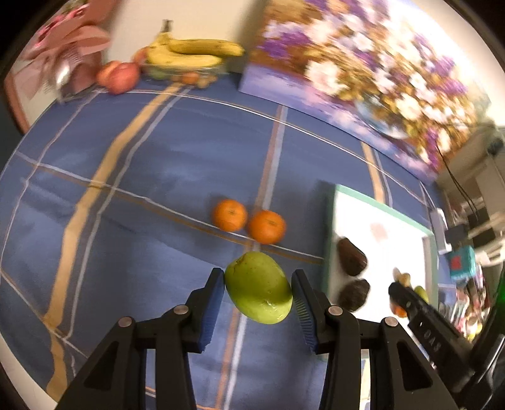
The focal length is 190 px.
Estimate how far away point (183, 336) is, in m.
0.062
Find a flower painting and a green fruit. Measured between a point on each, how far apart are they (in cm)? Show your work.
Flower painting: at (395, 97), depth ≈ 26.1 cm
Green fruit: at (258, 288), depth ≈ 10.1 cm
Gap in the image plane ≈ 41.4 cm
Depth gap = 26.1 − 10.1 = 16.0 cm
Total distance = √(gap in the image plane² + depth gap²) = √(41.4² + 16.0²) = 44.4 cm
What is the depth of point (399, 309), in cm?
21.5
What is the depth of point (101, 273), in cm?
16.1
